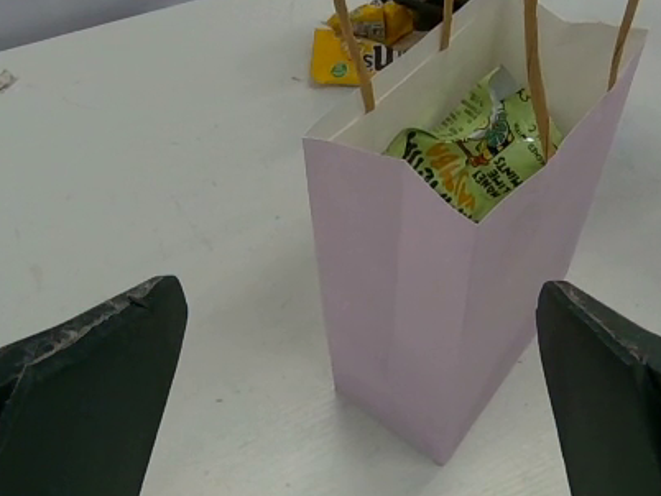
dist the paper bag at (x=434, y=248) to point (x=656, y=20):
54.1 centimeters.
viewer distance to the paper bag at (x=434, y=248):
23.8 centimeters.
point (x=240, y=27) camera distance:
64.2 centimeters.
real distance point (x=240, y=27) to point (x=344, y=324):
41.7 centimeters.
deeper object, point (x=656, y=20) vs point (x=480, y=99):
Point (x=656, y=20).
measured depth of point (x=244, y=457):
38.2 centimeters.
